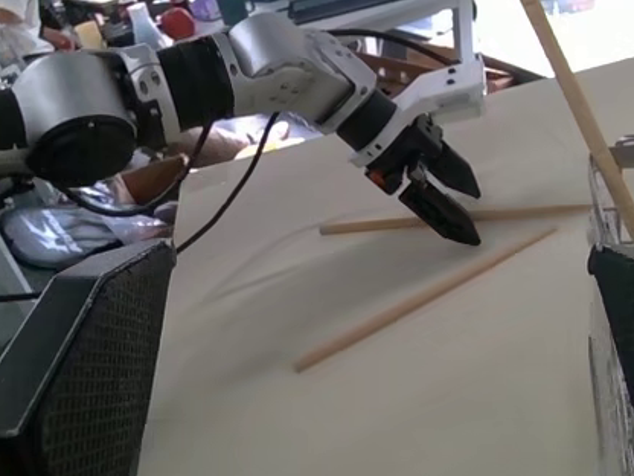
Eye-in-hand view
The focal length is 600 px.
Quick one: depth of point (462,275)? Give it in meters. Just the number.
0.456
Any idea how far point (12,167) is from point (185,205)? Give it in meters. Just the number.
0.289
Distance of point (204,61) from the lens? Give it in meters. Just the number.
0.407
